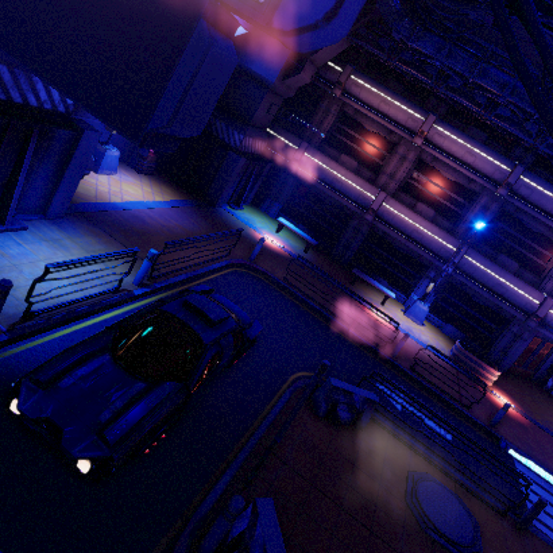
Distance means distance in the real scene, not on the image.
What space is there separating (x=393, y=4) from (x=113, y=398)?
14.8 m

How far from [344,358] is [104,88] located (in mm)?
13805

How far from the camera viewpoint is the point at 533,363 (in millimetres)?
23462

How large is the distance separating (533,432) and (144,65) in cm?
2054

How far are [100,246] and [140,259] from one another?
1144 millimetres

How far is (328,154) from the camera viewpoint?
23.6 metres

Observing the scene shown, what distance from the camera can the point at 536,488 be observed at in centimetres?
1400

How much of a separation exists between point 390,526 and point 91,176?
48.8 feet

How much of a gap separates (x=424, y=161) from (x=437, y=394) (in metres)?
12.3

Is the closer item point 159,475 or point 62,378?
point 62,378

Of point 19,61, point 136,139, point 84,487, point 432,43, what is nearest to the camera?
point 136,139

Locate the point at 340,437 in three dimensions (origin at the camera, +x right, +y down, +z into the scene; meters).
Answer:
(1.63, 3.85, 10.86)

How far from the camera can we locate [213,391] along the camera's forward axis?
10.3 metres

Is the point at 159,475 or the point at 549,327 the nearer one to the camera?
the point at 159,475

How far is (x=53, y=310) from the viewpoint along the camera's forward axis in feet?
31.8

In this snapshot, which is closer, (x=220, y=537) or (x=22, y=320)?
(x=220, y=537)

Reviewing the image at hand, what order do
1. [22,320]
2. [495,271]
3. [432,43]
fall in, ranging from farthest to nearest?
[495,271]
[432,43]
[22,320]

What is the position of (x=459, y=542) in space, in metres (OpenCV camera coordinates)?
(4.00, 5.69, 9.58)

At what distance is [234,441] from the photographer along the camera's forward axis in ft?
30.7

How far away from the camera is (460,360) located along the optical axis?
19.6 meters

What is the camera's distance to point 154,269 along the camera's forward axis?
40.6 feet

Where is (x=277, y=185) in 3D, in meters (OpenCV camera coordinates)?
(0.14, -5.38, 24.77)

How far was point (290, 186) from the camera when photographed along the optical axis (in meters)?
24.5
